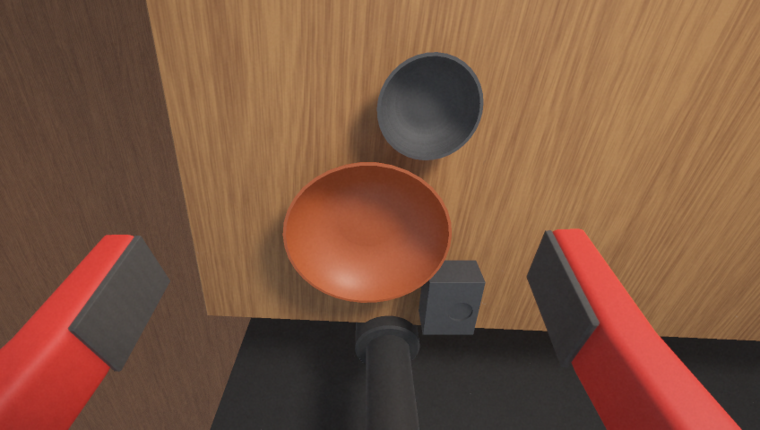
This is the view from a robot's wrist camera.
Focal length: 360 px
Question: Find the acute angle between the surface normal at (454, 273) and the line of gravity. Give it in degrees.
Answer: 90

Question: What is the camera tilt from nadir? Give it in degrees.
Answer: 31

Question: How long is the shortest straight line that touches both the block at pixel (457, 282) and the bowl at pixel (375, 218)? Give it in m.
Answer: 0.006

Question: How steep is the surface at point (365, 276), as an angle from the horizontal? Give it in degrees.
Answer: 43

